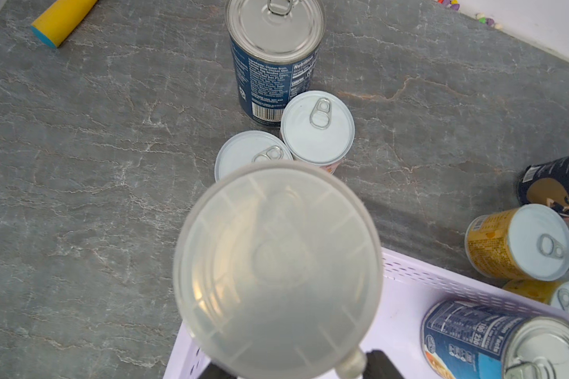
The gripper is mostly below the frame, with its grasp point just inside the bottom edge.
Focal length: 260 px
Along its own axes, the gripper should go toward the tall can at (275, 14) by 1.7 cm to the left and 13.0 cm up.
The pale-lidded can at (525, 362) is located 21.2 cm from the end effector's fingertips.
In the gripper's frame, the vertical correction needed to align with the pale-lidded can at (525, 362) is 9.7 cm down.
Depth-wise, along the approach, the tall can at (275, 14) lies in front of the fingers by 21.2 cm.
